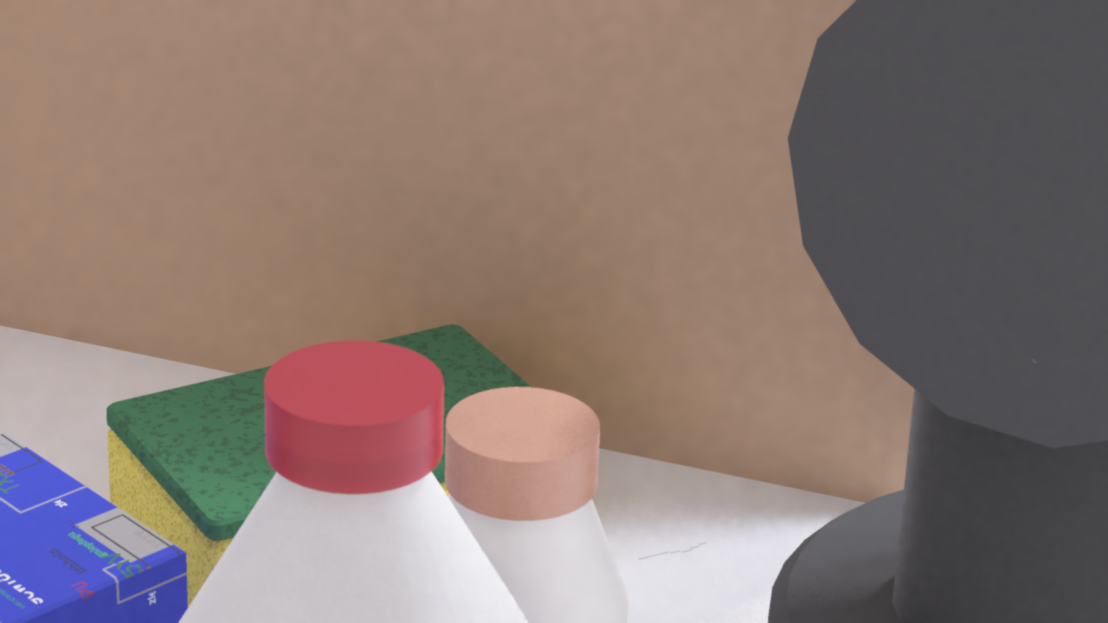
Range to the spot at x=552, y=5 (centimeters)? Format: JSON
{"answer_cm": 75.4}
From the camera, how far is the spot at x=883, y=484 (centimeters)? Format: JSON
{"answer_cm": 78.2}
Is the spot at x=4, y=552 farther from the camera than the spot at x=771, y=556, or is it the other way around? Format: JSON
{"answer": "spot at x=771, y=556"}
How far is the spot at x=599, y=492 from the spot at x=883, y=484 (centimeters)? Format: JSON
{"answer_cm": 7.8}
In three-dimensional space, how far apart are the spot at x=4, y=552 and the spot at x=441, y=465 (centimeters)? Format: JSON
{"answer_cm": 13.7}
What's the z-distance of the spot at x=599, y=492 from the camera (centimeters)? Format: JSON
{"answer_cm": 78.6}
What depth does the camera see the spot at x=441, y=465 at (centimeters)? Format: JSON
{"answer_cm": 72.6}
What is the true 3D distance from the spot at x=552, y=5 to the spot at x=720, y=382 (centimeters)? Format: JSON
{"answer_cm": 11.5}
